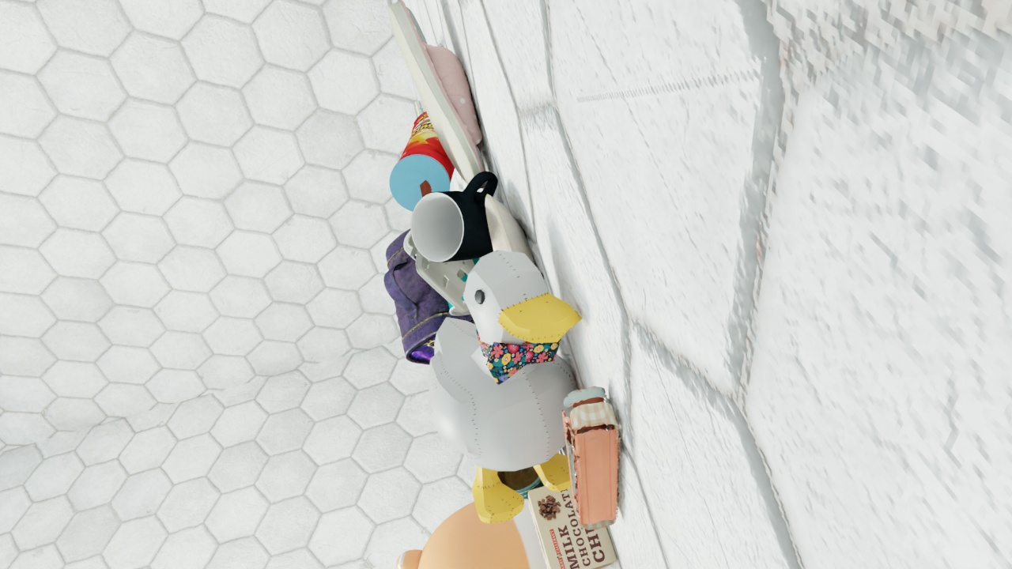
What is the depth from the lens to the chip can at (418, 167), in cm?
104.9
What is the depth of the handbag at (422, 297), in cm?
120.3
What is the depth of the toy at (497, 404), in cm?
69.1
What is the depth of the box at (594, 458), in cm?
59.7
